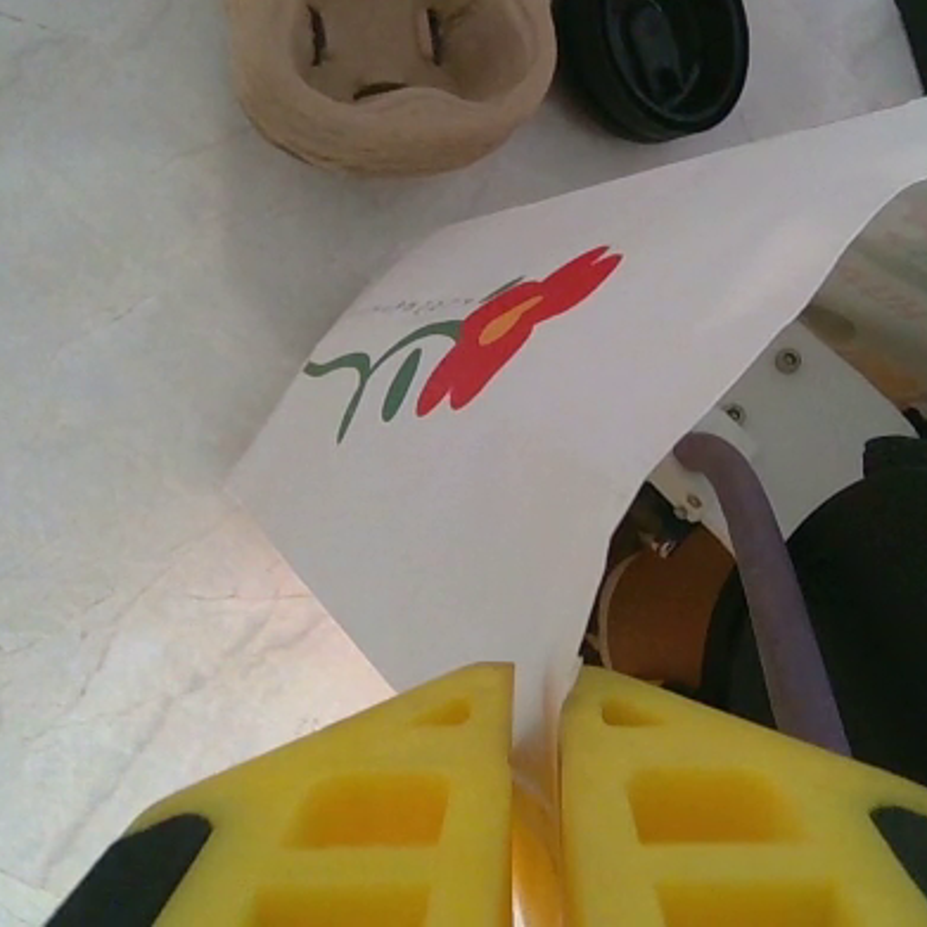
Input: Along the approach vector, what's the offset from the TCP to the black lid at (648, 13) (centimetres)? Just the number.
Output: 37.0
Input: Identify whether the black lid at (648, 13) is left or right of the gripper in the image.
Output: right
